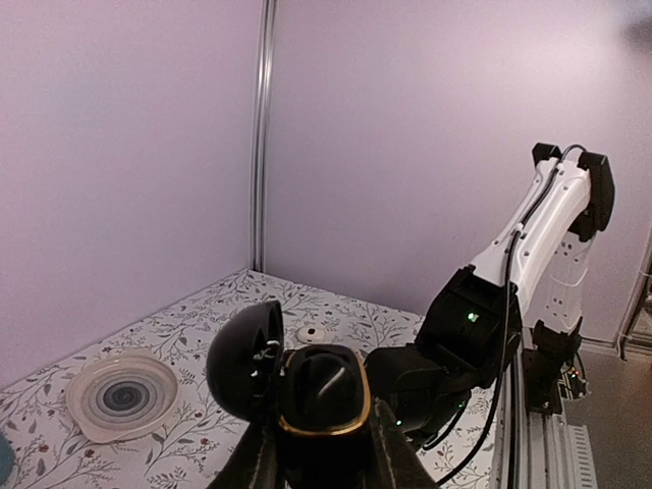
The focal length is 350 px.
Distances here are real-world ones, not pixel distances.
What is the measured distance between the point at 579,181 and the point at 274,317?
354 millimetres

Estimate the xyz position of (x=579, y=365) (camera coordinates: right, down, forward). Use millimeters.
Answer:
(525, 257, 547)

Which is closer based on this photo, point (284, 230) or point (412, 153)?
point (412, 153)

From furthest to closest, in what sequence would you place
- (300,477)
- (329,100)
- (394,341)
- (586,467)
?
1. (329,100)
2. (394,341)
3. (586,467)
4. (300,477)

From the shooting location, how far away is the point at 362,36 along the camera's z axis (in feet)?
2.427

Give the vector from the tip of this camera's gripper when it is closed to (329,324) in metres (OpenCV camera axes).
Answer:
(0.014, 0.130, 0.638)

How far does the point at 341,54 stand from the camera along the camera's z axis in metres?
0.775

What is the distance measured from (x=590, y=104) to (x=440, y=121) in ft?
1.151

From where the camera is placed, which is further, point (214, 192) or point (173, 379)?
point (214, 192)

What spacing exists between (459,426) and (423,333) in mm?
269

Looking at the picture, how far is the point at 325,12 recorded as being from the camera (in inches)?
29.97

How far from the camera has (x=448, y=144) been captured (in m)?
0.721

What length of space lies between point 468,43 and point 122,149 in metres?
0.747

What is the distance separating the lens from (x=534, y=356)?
1.947ft

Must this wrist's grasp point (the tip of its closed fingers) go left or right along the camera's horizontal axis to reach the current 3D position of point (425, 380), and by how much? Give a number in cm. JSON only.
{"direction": "right", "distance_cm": 7.6}

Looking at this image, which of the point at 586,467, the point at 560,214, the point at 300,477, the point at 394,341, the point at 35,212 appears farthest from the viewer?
the point at 394,341

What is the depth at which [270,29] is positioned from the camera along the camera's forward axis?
82.8cm

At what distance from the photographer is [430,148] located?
29.24 inches

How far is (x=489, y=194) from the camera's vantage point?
2.319 ft

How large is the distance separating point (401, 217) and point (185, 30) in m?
0.652

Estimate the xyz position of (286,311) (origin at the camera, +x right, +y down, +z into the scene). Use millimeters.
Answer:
(-81, 161, 773)

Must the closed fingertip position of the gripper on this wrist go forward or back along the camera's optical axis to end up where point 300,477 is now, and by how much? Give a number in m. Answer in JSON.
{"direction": "back", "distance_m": 0.026}

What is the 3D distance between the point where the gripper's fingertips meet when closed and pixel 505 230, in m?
0.283

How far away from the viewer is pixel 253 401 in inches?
2.96

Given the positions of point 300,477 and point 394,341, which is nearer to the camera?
point 300,477

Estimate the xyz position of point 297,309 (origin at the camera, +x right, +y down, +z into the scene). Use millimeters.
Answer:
(-57, 160, 789)

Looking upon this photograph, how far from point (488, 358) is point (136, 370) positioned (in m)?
0.528
